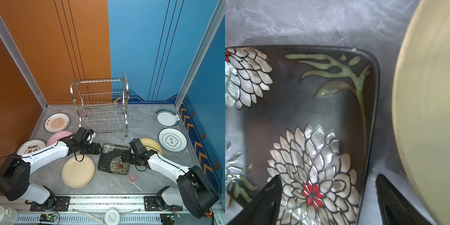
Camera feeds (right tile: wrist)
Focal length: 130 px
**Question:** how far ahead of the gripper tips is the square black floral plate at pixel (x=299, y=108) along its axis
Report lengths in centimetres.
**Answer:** Something like 5.5 centimetres.

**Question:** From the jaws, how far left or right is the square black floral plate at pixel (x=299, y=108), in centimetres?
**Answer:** Around 2.9 centimetres left.

